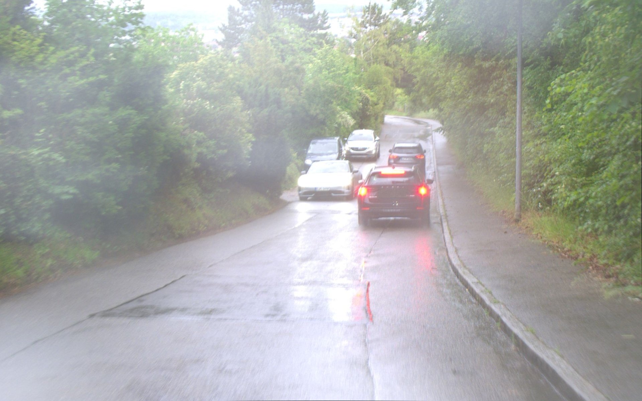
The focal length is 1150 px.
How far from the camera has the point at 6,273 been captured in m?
12.5

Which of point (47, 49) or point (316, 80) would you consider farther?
point (316, 80)

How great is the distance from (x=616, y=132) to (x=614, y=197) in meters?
1.00

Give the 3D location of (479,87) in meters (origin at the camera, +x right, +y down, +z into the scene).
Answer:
(5.53, -3.74, 39.55)

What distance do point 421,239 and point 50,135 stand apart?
8250 mm

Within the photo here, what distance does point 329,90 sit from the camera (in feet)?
196

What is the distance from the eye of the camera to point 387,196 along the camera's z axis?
26.7 metres

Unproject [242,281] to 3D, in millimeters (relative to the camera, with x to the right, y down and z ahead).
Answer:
(-953, 1062, 14401)

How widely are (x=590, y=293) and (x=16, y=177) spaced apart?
719cm

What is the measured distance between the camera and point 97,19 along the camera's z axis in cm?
1868

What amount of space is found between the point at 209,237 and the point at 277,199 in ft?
42.0

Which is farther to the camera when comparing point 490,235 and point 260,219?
point 260,219

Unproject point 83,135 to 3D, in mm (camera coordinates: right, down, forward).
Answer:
(-3437, -886, 16693)

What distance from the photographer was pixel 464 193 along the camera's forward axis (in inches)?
1511

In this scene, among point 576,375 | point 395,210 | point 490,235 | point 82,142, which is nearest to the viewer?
point 576,375

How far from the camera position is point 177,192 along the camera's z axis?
24.0 metres

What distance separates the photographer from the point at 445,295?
44.1 feet

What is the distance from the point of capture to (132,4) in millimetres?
19401

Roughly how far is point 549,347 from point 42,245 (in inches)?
302

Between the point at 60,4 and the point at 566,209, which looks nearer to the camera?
the point at 60,4

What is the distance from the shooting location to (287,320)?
11046 millimetres

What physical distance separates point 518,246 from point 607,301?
23.6ft

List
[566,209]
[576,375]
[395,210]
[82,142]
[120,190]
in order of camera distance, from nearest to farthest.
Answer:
1. [576,375]
2. [82,142]
3. [120,190]
4. [566,209]
5. [395,210]
